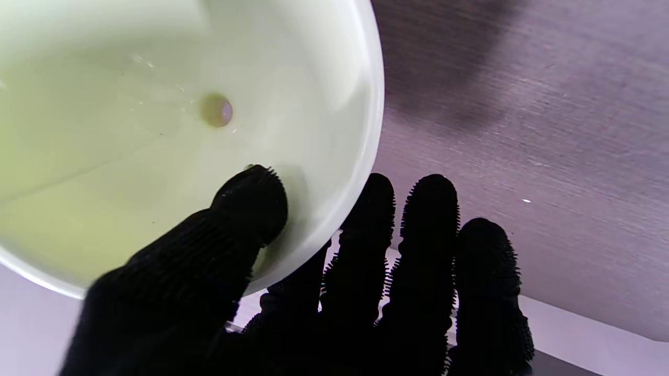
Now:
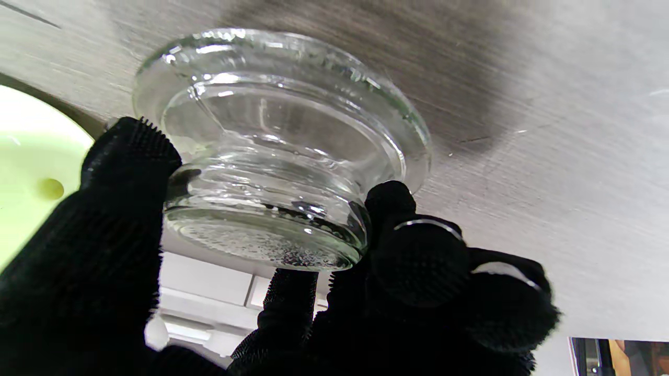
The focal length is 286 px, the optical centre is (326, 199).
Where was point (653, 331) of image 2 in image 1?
out of view
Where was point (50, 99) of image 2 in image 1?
out of view
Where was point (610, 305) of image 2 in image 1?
out of view
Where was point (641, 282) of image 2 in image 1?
out of view
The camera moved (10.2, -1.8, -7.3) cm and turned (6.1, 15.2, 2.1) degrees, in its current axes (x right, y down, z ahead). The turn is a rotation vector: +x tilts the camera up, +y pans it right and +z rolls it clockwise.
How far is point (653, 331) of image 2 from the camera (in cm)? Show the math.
Match in image 1: out of view, so can't triangulate
Estimated depth ≈ 27.9 cm
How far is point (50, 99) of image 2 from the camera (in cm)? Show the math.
Match in image 1: out of view, so can't triangulate
Estimated depth ≈ 13.9 cm
